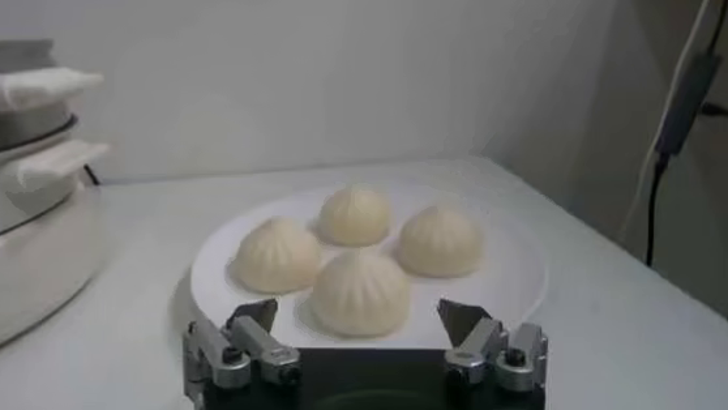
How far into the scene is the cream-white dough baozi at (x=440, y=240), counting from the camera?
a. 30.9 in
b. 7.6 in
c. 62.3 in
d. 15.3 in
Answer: d.
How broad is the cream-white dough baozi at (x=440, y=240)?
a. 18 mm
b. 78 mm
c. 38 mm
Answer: b.
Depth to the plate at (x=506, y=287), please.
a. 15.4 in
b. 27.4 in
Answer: a.
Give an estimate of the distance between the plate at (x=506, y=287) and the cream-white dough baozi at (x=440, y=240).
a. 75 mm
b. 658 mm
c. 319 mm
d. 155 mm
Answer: a.
